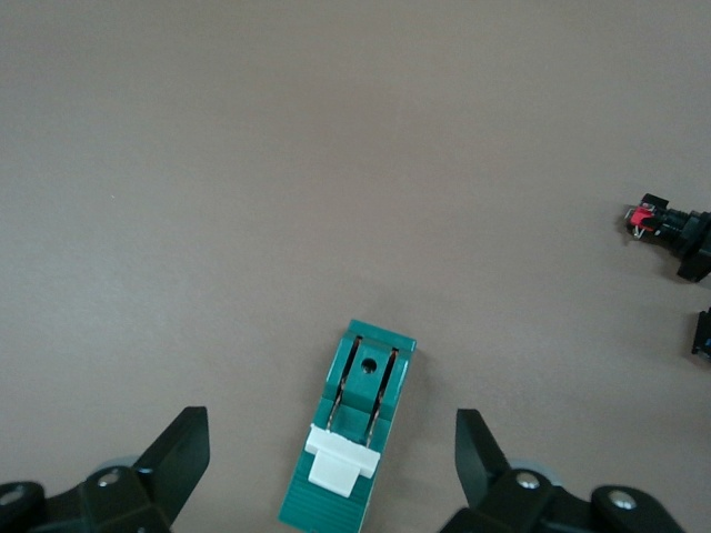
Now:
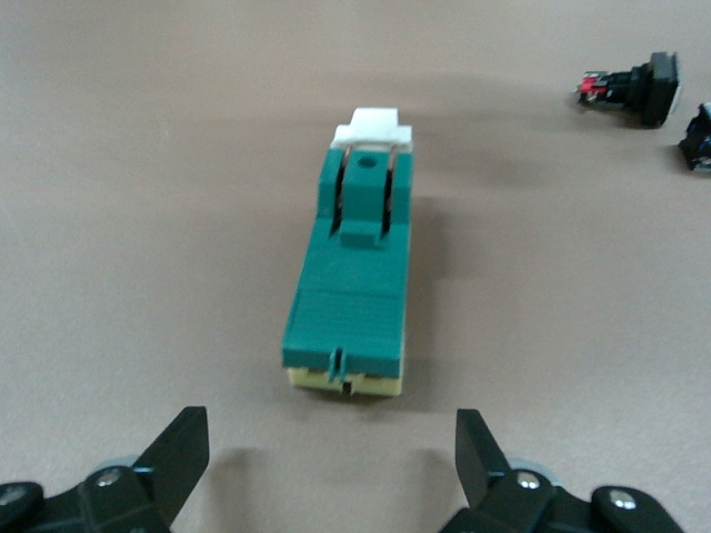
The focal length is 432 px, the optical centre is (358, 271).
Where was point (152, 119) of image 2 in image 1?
[207, 175]
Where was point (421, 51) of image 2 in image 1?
[490, 99]
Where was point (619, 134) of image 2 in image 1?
[650, 285]
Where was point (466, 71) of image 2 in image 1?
[527, 146]
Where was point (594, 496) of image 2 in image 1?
on the gripper
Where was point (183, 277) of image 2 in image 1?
[221, 391]
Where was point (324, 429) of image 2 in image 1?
out of view
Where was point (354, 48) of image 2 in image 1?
[420, 81]
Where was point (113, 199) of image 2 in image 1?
[172, 285]
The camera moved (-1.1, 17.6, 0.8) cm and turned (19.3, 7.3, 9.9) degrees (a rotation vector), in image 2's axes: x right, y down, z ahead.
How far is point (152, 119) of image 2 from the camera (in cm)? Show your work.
Match in image 1: (207, 175)
Lens distortion: small
Corrected for the turn = (207, 175) rotated by (-19.3, -7.3, -9.9) degrees = (141, 354)
Shift in y = 354 - 119 = 235 px
Pixels from centre = 354 - 271 = 83 px
Depth = (focal length × move down - pixels from centre × move ahead) / shift = (432 × 17.6 - 83 × 0.8) / 235 = (7603.2 - 66.4) / 235 = 7536.8 / 235 = 32.1 cm
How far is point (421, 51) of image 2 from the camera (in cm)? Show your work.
Match in image 1: (490, 99)
Lens distortion: small
Corrected for the turn = (490, 99) rotated by (-19.3, -7.3, -9.9) degrees = (408, 241)
Shift in y = 241 - 51 = 190 px
Pixels from centre = 241 - 271 = -30 px
Depth = (focal length × move down - pixels from centre × move ahead) / shift = (432 × 17.6 - (-30) × 0.8) / 190 = (7603.2 - (-24)) / 190 = 7627.2 / 190 = 40.1 cm
